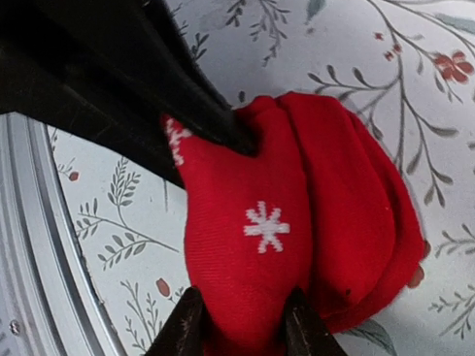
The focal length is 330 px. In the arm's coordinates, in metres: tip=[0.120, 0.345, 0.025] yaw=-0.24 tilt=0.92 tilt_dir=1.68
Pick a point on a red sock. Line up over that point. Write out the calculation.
Red sock: at (247, 274)
Going straight down, the gripper lands at: (243, 299)
Error right in the picture: about 0.012 m
Error up in the picture: about 0.009 m
Picture right, in the arm's axes = (cos(yaw), sin(yaw)) = (cos(-0.24), sin(-0.24)) = (0.971, -0.238)
Picture up, in the arm's axes = (-sin(yaw), cos(yaw)) = (0.238, 0.971)
Move = error right * picture right + error up * picture up = 0.012 * (0.971, -0.238) + 0.009 * (0.238, 0.971) = (0.014, 0.006) m
Goal = tip + move = (0.120, 0.345) + (0.014, 0.006) = (0.134, 0.351) m
Distance to move = sqrt(0.014^2 + 0.006^2) = 0.015 m
Lined up to begin with (within 0.02 m)? 0.015 < 0.02, so yes
